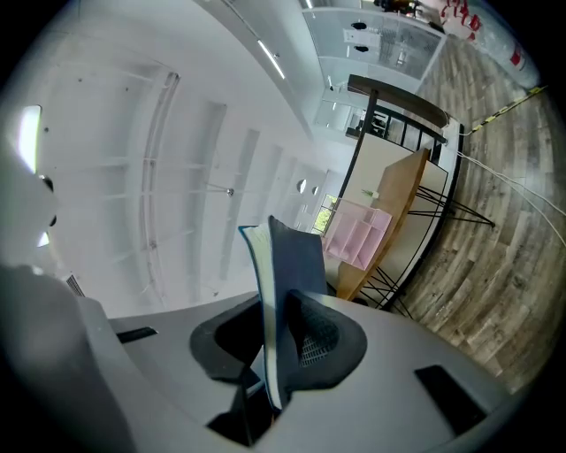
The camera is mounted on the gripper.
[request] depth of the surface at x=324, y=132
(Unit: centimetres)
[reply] Roughly 311.6 cm from the viewpoint.
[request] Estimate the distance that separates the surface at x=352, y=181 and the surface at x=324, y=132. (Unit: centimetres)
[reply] Best guess: 300.6 cm.
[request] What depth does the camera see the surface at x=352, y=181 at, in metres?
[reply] Somewhere near 1.057 m.
